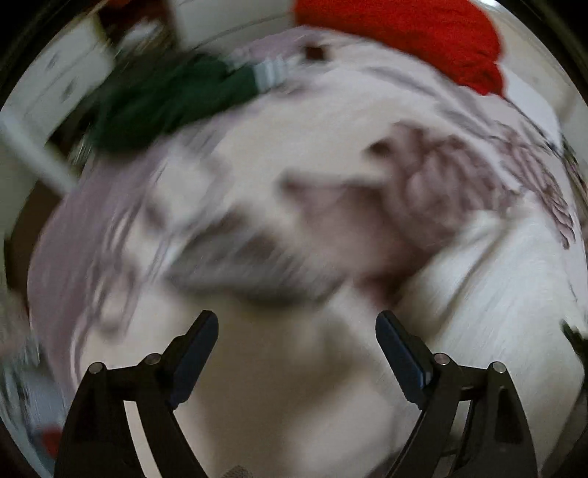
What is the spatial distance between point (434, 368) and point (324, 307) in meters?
0.151

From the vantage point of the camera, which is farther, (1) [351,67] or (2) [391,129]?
(1) [351,67]

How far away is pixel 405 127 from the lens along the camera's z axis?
0.310 metres

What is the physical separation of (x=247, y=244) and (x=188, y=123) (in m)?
0.259

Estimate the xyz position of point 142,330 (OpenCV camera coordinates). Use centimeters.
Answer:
(-18.0, 9.2, 20.6)

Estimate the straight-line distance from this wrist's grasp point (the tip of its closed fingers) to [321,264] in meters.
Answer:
0.101

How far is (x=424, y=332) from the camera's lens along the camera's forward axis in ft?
0.664

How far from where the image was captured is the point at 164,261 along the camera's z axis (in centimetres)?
23.7

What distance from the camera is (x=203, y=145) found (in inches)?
11.96

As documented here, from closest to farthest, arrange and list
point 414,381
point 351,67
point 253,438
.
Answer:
point 414,381
point 253,438
point 351,67

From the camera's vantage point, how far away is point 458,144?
1.038 feet

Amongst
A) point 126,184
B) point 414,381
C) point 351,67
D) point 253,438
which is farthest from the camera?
point 351,67

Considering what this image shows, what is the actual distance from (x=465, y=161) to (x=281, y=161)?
328 millimetres

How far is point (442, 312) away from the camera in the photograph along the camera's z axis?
21.0cm

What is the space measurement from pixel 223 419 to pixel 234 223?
21.2cm

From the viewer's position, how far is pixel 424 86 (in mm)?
389

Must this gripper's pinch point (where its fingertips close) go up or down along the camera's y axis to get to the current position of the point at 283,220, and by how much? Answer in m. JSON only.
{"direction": "up", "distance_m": 0.068}

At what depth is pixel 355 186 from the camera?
261 millimetres

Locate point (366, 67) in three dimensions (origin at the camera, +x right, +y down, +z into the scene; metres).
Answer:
(0.172, -0.455, 0.400)

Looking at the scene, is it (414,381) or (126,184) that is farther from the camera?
(126,184)

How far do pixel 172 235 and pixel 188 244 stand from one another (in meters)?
0.032

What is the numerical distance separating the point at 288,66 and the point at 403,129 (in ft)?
1.026

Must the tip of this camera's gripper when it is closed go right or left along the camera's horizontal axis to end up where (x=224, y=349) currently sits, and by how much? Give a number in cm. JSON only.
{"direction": "left", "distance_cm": 7.1}

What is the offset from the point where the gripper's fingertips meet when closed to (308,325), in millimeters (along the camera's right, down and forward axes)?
(11, 36, 76)

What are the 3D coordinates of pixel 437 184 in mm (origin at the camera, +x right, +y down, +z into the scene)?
(204, -98, 271)

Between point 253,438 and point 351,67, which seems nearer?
point 253,438

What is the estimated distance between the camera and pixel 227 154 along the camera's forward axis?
0.292 metres
